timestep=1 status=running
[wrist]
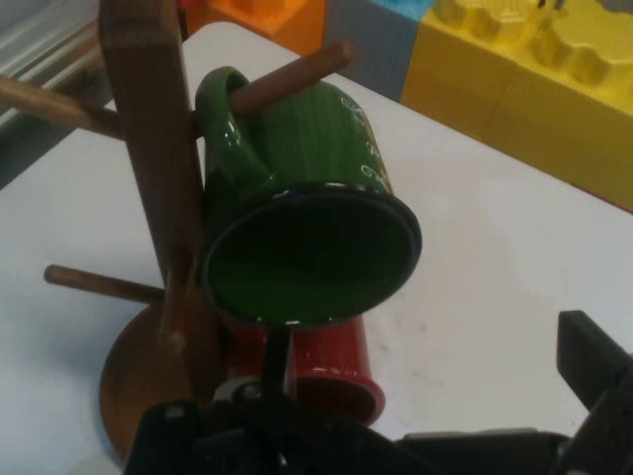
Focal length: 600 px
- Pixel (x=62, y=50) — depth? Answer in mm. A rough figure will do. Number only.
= 700
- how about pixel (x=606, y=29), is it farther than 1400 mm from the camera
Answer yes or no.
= no
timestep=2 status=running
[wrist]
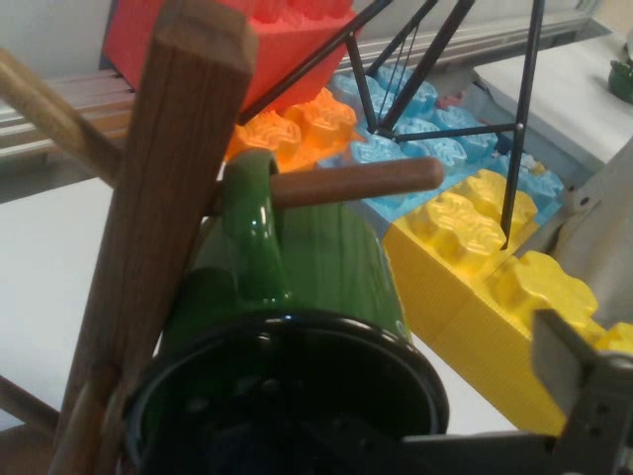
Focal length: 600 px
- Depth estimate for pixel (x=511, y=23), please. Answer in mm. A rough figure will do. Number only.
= 1959
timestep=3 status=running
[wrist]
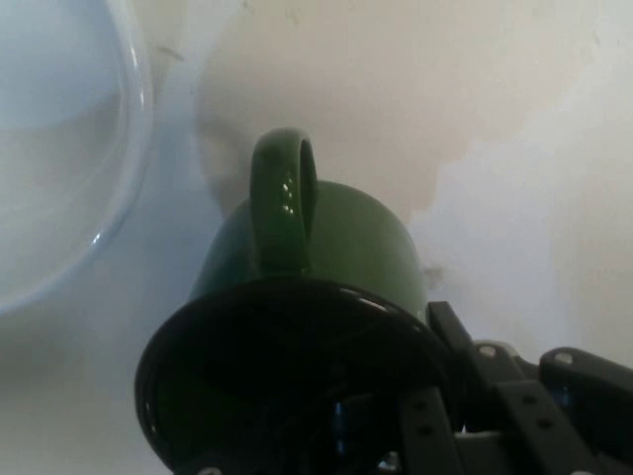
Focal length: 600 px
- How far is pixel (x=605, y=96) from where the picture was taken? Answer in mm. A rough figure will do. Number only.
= 237
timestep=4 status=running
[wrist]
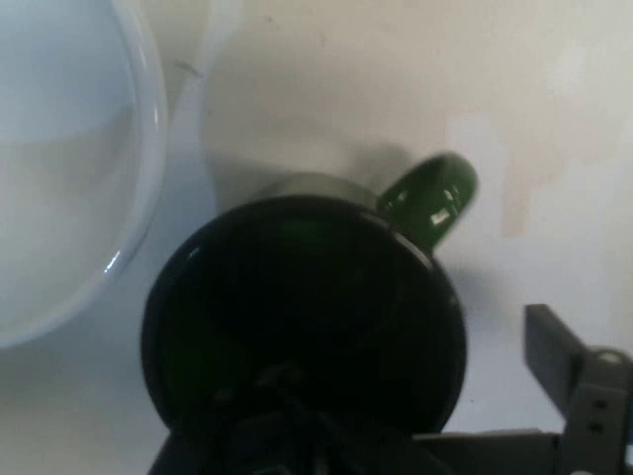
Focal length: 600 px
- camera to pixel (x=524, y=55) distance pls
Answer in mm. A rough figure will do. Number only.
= 213
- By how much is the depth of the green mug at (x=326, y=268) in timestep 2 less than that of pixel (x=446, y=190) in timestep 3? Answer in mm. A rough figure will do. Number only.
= 73
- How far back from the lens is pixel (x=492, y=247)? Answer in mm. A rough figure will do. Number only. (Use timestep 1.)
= 536
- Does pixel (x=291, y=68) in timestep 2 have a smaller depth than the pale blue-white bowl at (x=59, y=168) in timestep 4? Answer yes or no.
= no
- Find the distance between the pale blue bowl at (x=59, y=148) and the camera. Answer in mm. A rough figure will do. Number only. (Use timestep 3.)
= 237
